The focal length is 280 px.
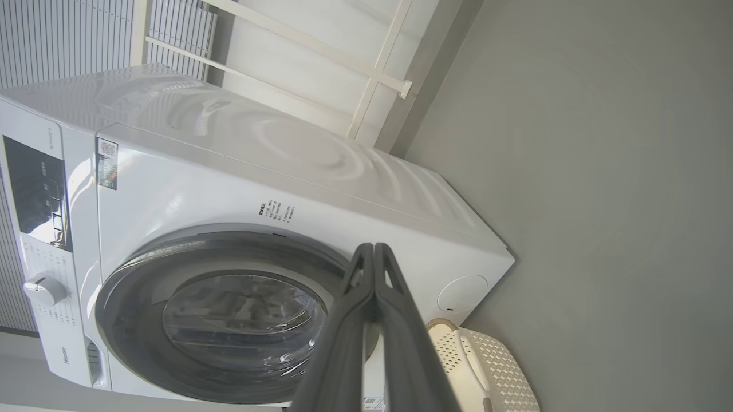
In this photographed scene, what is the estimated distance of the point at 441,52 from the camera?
1.04 m

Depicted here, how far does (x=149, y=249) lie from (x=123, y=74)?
0.39 meters

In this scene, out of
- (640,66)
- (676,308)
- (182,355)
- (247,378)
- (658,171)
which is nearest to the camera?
(676,308)

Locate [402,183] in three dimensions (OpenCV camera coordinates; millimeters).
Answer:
(94, -108, 677)

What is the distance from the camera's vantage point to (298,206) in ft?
1.39

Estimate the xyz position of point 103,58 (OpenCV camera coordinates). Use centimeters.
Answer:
(-101.1, -66.7, 105.9)

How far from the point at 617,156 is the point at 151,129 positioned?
0.72 meters

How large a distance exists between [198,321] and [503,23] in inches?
44.95

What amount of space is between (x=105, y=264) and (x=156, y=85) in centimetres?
36.0

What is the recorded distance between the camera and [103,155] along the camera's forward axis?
344 millimetres

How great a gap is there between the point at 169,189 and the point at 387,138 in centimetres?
102.8

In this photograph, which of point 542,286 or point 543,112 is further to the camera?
point 543,112

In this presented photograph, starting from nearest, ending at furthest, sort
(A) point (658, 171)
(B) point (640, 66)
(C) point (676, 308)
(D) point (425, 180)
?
(C) point (676, 308)
(A) point (658, 171)
(B) point (640, 66)
(D) point (425, 180)

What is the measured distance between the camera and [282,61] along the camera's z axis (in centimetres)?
117.9

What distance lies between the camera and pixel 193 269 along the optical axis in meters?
0.44

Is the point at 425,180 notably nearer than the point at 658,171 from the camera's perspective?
No

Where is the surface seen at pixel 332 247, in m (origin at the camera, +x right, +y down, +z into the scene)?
(-0.051, 0.031, 0.470)

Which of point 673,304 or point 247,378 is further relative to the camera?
point 247,378

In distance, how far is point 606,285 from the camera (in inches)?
16.37

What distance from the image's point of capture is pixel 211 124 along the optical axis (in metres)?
0.49

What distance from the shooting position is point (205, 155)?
15.42 inches

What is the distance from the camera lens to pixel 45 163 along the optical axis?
1.128 feet

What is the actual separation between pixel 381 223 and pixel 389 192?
149mm
